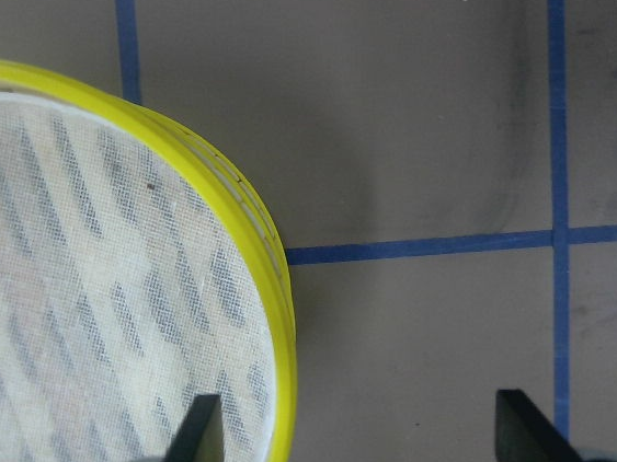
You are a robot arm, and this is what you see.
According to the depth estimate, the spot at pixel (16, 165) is 21.1cm from the camera.
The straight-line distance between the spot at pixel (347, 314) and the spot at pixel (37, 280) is 16.2cm.
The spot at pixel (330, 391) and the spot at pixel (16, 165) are 20.4cm apart.
